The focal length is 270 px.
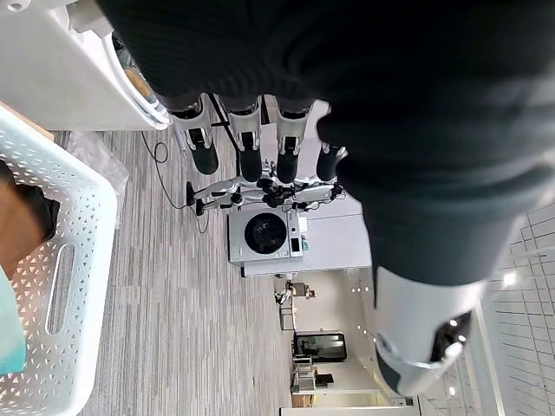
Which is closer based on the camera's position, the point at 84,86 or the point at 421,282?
the point at 421,282

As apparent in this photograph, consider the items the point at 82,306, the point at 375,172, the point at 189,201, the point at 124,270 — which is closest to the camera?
the point at 375,172

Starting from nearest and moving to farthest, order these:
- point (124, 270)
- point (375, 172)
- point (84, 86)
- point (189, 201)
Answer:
1. point (375, 172)
2. point (84, 86)
3. point (124, 270)
4. point (189, 201)

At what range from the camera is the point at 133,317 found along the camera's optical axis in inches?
54.12

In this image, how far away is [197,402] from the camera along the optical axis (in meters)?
1.91

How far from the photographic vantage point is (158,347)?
154.2 centimetres

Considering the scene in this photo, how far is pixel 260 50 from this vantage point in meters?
0.07

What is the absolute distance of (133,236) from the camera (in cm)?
144.1

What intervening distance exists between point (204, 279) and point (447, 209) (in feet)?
7.66

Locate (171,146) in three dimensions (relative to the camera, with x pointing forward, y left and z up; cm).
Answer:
(194.4, 81.0, 56.0)

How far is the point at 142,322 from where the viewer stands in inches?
56.36

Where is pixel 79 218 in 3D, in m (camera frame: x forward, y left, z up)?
(0.407, 0.308, 0.007)

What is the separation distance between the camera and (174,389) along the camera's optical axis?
65.06 inches

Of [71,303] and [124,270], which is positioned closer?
[71,303]

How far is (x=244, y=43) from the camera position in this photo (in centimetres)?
7.0

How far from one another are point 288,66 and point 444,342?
0.10 metres

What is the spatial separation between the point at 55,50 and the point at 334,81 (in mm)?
670

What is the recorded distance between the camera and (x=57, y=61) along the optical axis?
51.9 centimetres

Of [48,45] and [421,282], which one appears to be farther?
[48,45]

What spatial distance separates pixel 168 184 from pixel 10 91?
4.211 feet

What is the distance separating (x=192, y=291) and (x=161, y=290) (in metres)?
0.41

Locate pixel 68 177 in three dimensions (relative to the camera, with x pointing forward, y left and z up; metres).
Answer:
(0.389, 0.311, 0.067)
